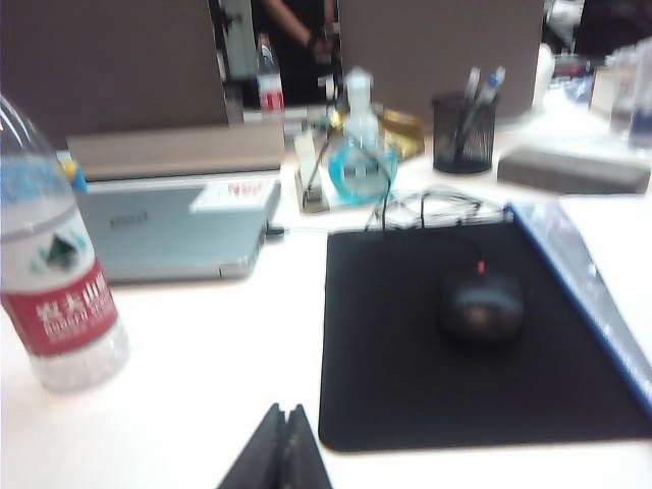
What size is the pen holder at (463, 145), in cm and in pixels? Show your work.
Real size: about 9.4 cm
Edges: (461, 172), (465, 101)
Size in the image = sqrt((465 - 461)^2 + (172 - 101)^2) = 71 px
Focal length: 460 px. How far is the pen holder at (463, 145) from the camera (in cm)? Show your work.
Distance = focal length * real size / size in the image = 460 * 9.4 / 71 = 60.9 cm
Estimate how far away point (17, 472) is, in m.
0.270
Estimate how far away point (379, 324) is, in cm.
36.0
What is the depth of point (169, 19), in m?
0.725
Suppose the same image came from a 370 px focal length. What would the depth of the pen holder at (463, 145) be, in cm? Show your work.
Distance = focal length * real size / size in the image = 370 * 9.4 / 71 = 49.0 cm
